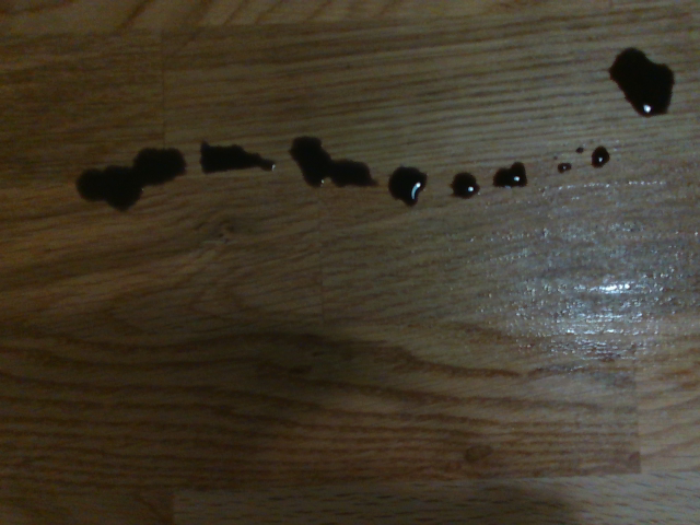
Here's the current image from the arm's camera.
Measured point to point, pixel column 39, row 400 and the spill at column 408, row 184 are 131 mm apart.
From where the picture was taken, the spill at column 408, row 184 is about 207 mm away.
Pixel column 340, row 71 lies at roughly 209 mm from the camera.
